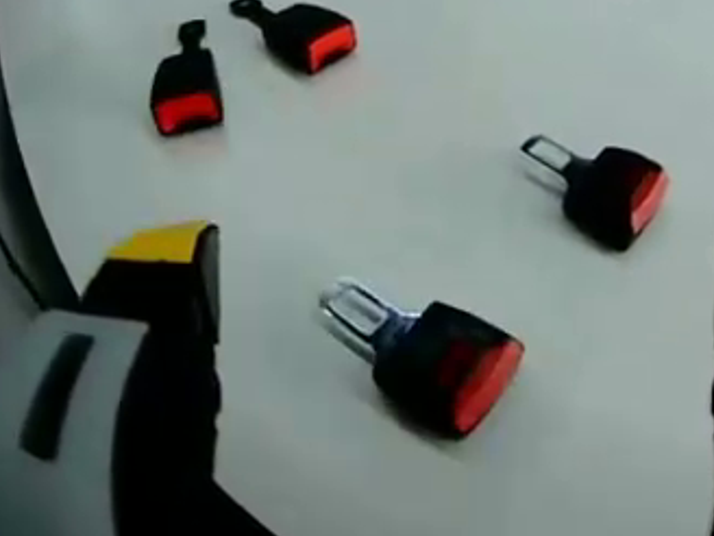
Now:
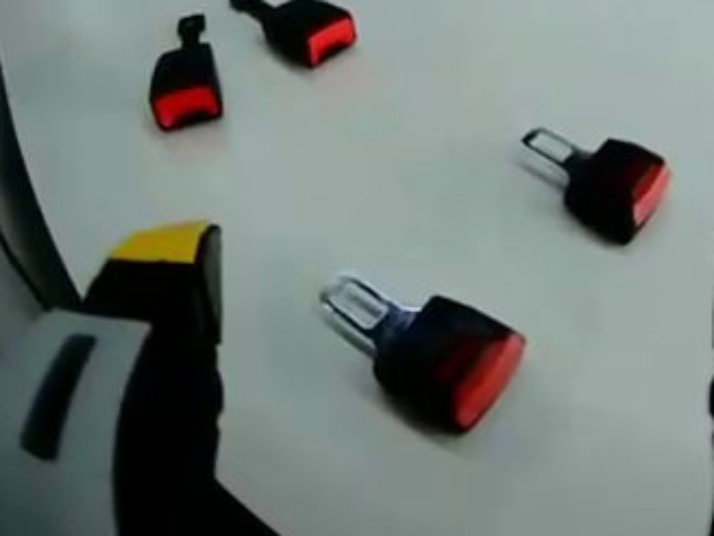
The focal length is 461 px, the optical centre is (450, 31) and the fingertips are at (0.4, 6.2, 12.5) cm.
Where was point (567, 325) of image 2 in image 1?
[566, 329]
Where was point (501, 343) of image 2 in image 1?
[499, 349]
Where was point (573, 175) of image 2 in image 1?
[572, 182]
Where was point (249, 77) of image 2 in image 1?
[249, 83]
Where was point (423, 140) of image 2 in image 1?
[426, 149]
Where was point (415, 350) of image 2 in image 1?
[413, 355]
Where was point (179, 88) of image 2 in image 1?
[180, 93]
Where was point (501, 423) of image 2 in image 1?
[499, 428]
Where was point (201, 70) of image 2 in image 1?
[202, 76]
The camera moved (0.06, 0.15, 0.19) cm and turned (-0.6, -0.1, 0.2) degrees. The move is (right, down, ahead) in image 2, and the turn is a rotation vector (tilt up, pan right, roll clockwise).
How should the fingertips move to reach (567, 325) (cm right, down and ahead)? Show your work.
Match in image 1: (566, 329)
Lens distortion: too large to triangulate
Depth by eye ≈ 17.3 cm
Right of the camera ≈ 5.3 cm
Down from the camera ≈ 13.3 cm
From the fingertips = (right, down, depth) − fingertips = (5.3, 13.3, 17.3) − (0.4, 6.2, 12.5) = (4.9, 7.1, 4.8) cm
Between the fingers? no
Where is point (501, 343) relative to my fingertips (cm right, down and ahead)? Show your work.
Match in image 1: (499, 349)
Lens distortion: too large to triangulate
Depth by eye ≈ 14.1 cm
Right of the camera ≈ 1.9 cm
Down from the camera ≈ 11.5 cm
From the fingertips = (right, down, depth) − fingertips = (1.9, 11.5, 14.1) − (0.4, 6.2, 12.5) = (1.5, 5.3, 1.6) cm
Between the fingers? no
